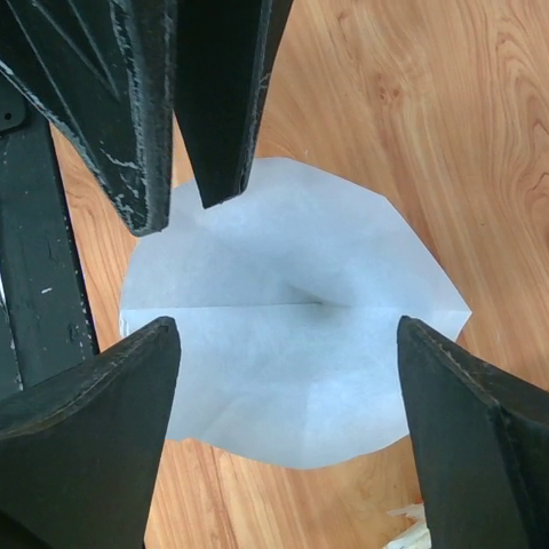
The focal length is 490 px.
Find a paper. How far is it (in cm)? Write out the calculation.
Pixel: (271, 353)
Endpoints: (219, 448), (352, 183)
Size in pixels = sqrt((352 - 219)^2 + (448 - 183)^2) = 297 px
Actual size ≈ 10.5 cm
Depth = focal length * actual size / size in pixels = 490 * 10.5 / 297 = 17.3 cm
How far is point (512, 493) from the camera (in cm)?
7.0
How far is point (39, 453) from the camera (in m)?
0.068
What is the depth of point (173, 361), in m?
0.141
